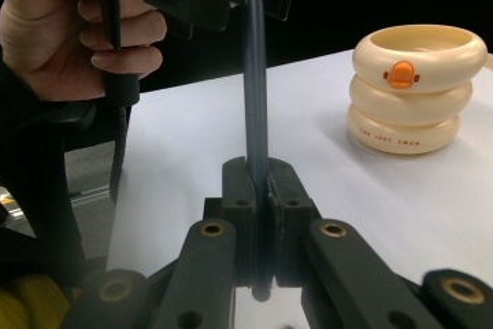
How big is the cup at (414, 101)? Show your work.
Real span: about 12.5 cm
Edges: (410, 153), (422, 25)
Span in pixels = sqrt((422 - 410)^2 + (153 - 25)^2) = 129 px
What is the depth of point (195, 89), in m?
0.497
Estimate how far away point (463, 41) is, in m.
0.255
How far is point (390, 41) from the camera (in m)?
0.290
